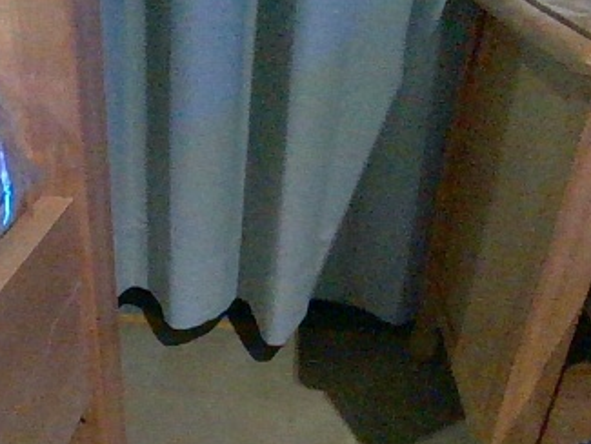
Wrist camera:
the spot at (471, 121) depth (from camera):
31 inches.
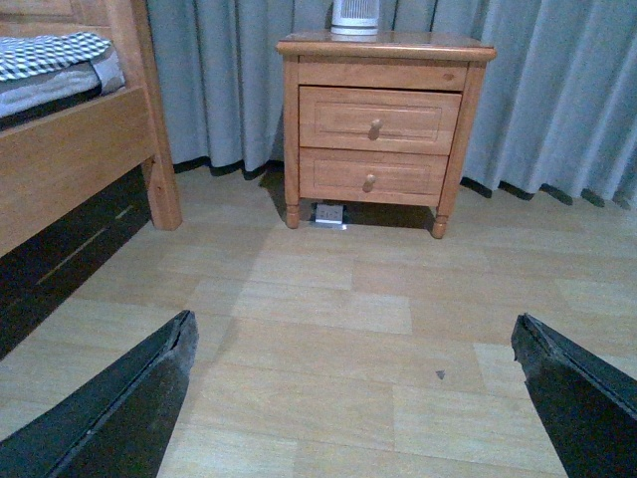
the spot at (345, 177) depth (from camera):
39 inches.
